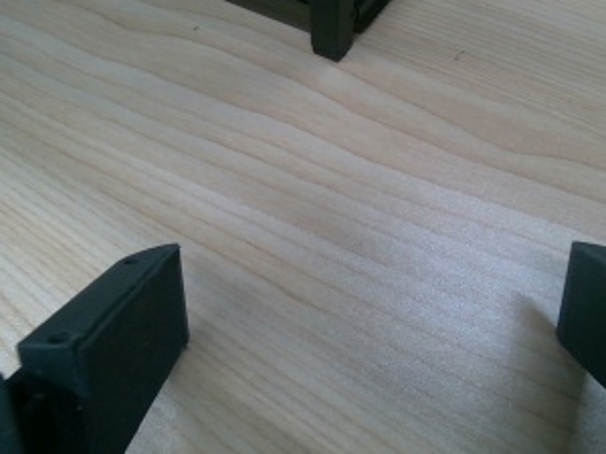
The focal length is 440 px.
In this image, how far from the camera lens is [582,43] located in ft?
0.46

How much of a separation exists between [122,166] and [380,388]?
0.298 feet

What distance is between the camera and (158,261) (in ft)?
0.26

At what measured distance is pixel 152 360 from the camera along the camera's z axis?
0.247ft

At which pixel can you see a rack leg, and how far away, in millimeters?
(334, 23), 131 millimeters

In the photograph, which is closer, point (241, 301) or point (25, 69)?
point (241, 301)

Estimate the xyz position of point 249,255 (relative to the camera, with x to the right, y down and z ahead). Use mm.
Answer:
(-13, 7, 110)

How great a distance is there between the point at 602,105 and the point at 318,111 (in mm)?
86

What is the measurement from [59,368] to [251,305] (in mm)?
50

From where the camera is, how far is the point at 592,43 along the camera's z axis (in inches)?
5.50

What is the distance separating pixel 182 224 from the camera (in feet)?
0.38

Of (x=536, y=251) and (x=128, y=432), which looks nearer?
(x=128, y=432)

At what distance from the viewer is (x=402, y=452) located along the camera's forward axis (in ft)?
0.28

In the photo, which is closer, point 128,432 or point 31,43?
point 128,432

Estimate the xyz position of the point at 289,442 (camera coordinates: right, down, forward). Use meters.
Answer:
(-0.003, 0.044, 0.088)

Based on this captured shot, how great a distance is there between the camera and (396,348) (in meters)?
0.10

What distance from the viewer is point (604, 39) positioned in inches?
5.53

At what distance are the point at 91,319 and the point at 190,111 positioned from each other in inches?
3.43
